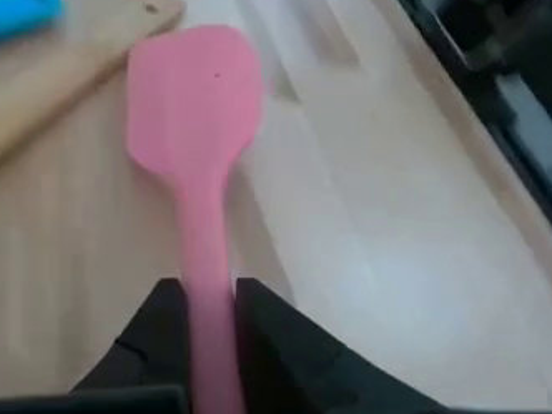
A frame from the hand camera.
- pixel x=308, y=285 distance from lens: 0.159 m
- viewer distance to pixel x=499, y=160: 0.256 m
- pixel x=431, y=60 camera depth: 0.292 m
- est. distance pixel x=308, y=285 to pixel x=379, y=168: 0.070 m
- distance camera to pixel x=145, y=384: 0.063 m
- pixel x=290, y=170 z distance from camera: 0.187 m
